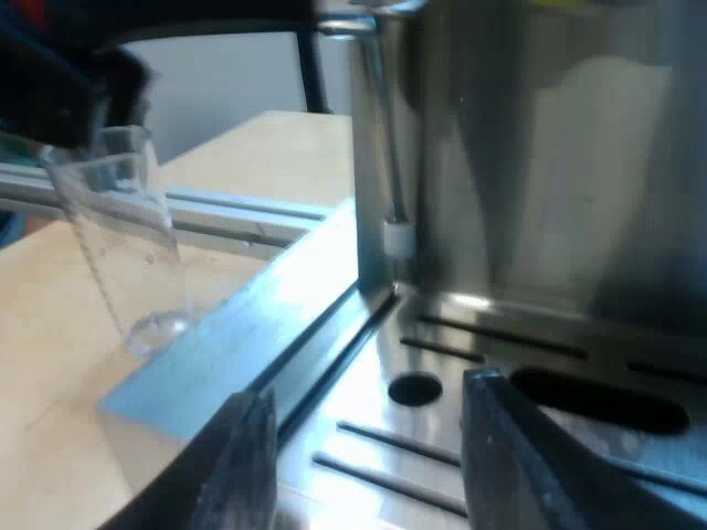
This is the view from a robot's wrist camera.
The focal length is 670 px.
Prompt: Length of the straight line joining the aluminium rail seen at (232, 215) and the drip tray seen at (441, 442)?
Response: 11.3 inches or so.

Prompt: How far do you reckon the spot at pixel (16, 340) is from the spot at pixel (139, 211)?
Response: My estimate is 5.4 inches.

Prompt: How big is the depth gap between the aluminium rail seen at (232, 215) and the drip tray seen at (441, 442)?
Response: The aluminium rail seen at (232, 215) sits 9.7 inches further back.

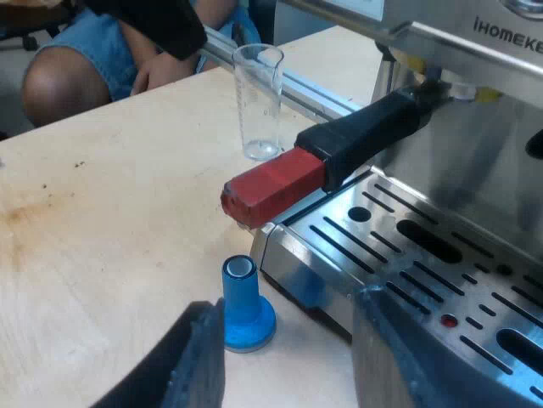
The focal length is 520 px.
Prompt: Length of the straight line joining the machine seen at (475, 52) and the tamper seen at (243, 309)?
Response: 9.2 inches or so.

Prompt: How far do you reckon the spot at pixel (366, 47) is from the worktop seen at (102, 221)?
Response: My estimate is 20.0 inches.

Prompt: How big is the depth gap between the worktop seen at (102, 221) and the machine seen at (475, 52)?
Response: The worktop seen at (102, 221) sits 10.7 inches further back.

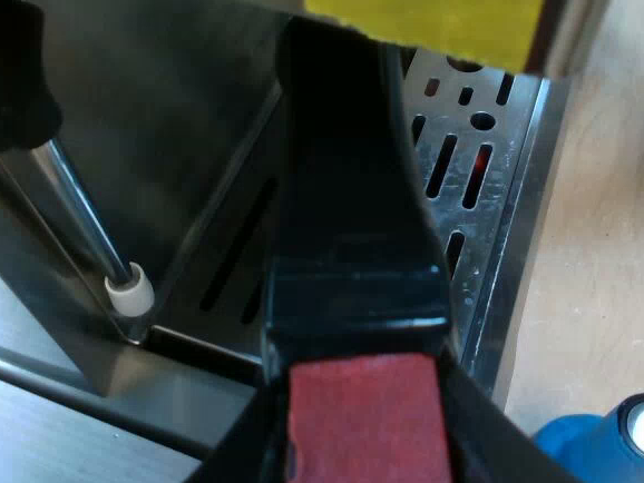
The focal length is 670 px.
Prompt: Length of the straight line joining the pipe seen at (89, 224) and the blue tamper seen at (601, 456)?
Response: 7.0 inches or so.

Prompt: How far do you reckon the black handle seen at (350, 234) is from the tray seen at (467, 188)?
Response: My estimate is 7.6 inches.

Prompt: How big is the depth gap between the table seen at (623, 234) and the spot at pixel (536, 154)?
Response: The table seen at (623, 234) sits 1.7 inches further back.

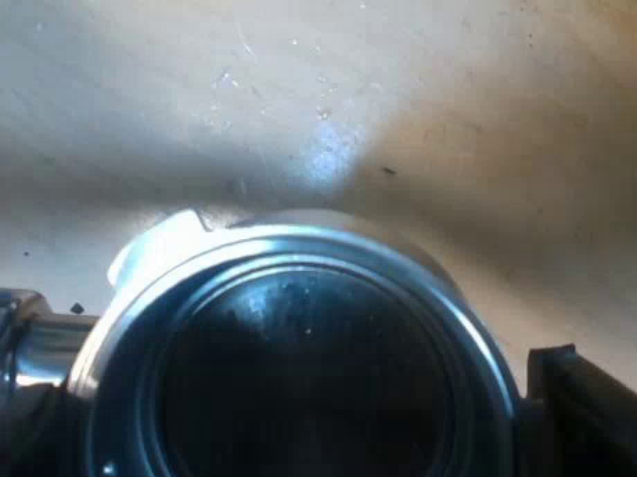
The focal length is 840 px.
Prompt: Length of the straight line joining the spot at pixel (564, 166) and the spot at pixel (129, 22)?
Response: 5.0 inches or so.

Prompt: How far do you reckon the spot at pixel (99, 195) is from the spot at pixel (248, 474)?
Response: My estimate is 5.7 inches.

